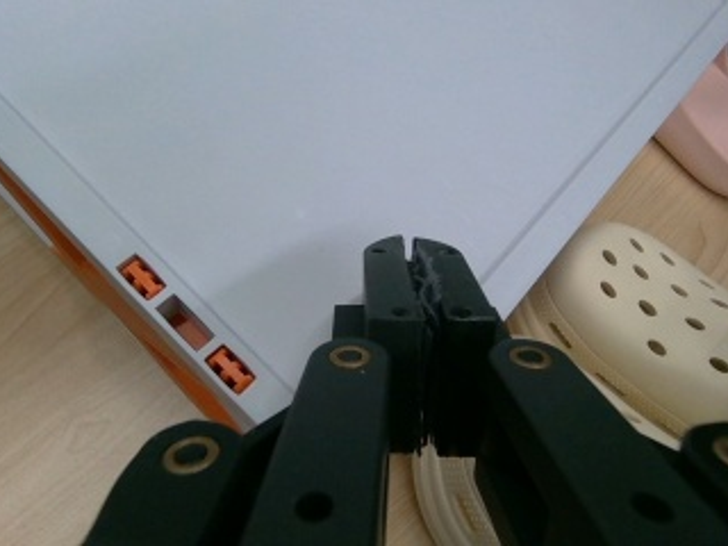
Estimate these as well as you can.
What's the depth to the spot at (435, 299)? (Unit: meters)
0.086 m
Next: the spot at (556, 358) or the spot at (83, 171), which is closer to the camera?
the spot at (556, 358)
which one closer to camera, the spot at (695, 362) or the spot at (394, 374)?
the spot at (394, 374)
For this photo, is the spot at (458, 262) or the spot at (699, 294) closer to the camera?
the spot at (458, 262)
